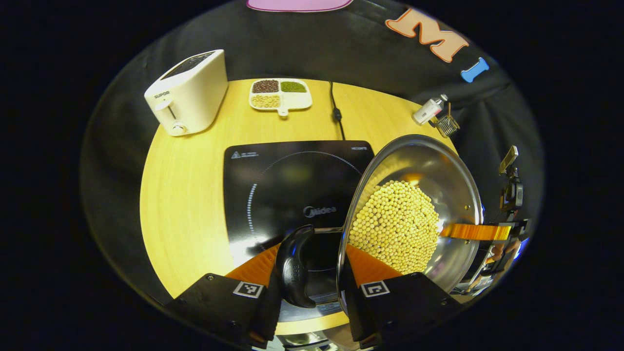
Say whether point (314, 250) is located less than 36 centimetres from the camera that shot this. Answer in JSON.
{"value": true}
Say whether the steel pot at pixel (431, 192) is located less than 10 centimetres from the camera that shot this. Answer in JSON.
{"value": false}
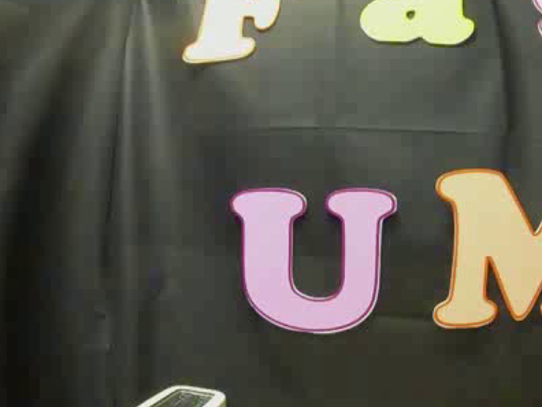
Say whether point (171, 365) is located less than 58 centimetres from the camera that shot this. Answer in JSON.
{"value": false}
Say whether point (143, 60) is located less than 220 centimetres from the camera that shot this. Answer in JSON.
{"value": true}
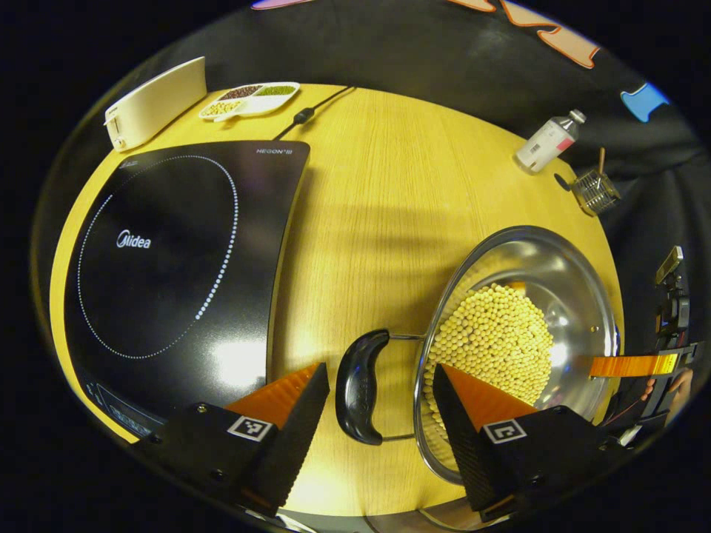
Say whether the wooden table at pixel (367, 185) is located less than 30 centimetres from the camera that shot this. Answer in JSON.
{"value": true}
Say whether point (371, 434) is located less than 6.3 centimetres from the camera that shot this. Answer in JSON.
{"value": false}
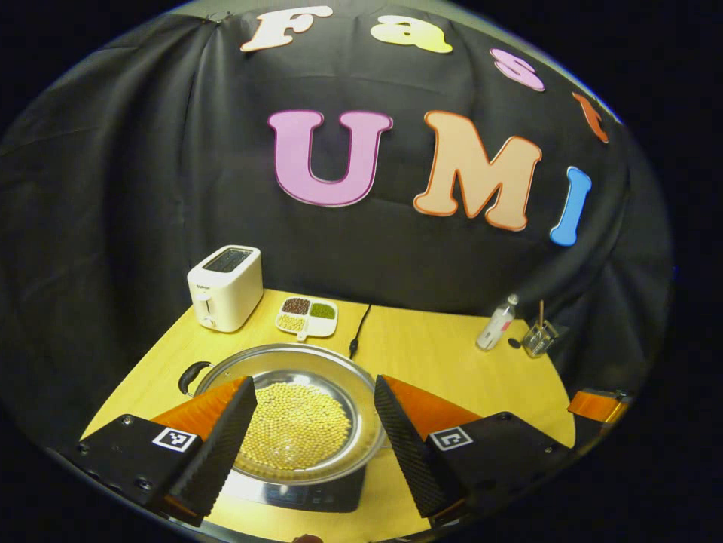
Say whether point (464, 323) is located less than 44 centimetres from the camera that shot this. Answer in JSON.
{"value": false}
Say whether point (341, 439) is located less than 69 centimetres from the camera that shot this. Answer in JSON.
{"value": true}
